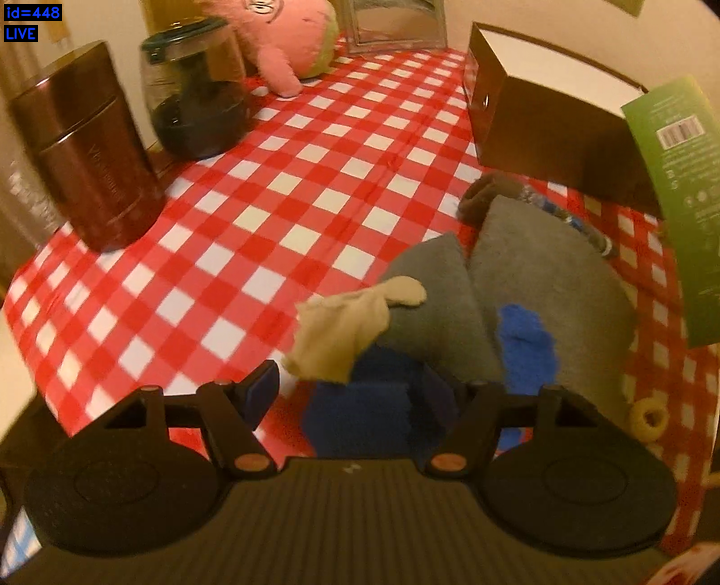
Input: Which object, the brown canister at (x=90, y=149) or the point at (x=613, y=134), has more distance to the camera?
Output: point at (x=613, y=134)
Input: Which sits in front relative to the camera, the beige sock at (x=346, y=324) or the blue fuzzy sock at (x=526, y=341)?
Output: blue fuzzy sock
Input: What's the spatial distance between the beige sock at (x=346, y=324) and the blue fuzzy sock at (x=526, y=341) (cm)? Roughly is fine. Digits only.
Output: 10
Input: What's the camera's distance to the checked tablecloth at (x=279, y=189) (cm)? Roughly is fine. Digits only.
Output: 32
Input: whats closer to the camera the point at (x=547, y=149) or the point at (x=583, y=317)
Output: point at (x=583, y=317)
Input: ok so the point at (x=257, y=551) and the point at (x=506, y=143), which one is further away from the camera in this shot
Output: point at (x=506, y=143)
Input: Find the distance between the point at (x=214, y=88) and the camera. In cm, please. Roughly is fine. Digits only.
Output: 30
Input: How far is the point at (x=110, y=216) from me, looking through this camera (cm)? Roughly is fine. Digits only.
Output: 25
